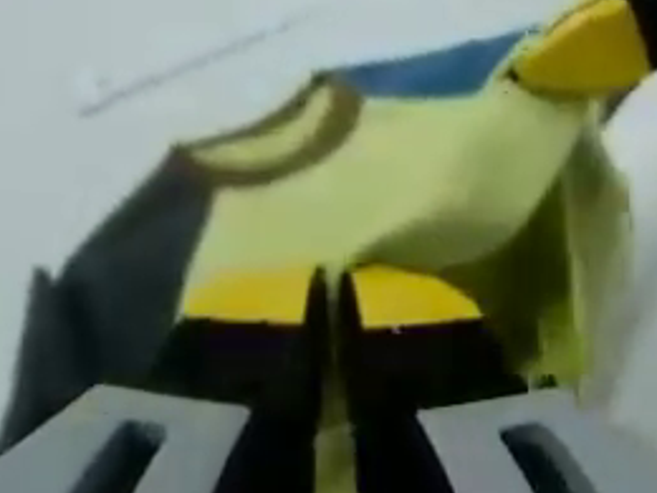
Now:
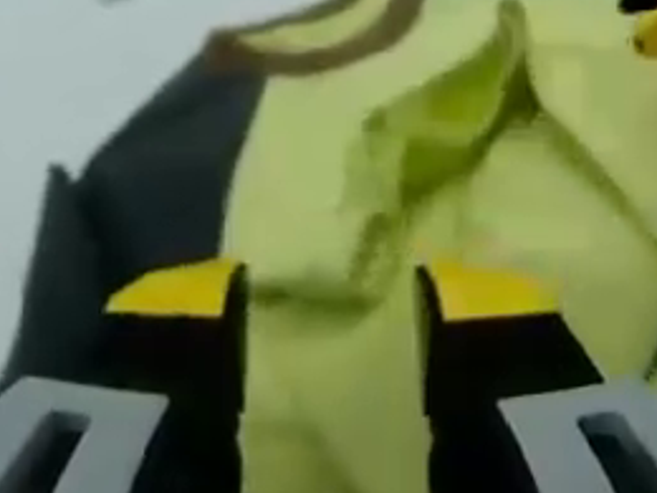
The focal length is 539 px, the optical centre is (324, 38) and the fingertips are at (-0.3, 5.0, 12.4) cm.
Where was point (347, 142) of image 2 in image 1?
[282, 248]
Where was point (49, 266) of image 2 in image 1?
[35, 352]
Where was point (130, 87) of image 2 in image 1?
[99, 196]
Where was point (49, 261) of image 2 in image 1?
[35, 347]
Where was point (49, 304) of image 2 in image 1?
[37, 382]
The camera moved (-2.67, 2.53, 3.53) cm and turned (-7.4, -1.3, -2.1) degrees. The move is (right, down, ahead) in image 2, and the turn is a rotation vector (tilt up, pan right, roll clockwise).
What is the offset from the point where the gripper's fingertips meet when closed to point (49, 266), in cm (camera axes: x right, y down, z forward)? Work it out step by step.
Same point in image 1: (35, 352)
Lens distortion: too large to triangulate
Estimated depth: about 15.2 cm
Right of the camera: about -9.3 cm
Down from the camera: about 7.7 cm
From the fingertips = (right, down, depth) - fingertips = (-9.3, 7.7, 15.2) - (-0.3, 5.0, 12.4) = (-9.0, 2.7, 2.8) cm
Would closing now pinch that exact spot? no
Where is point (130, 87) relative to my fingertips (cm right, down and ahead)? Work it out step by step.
Same point in image 1: (99, 196)
Lens distortion: too large to triangulate
Estimated depth: about 26.9 cm
Right of the camera: about -10.2 cm
Down from the camera: about 2.6 cm
From the fingertips = (right, down, depth) - fingertips = (-10.2, 2.6, 26.9) - (-0.3, 5.0, 12.4) = (-9.9, -2.4, 14.5) cm
Would closing now pinch that exact spot? no
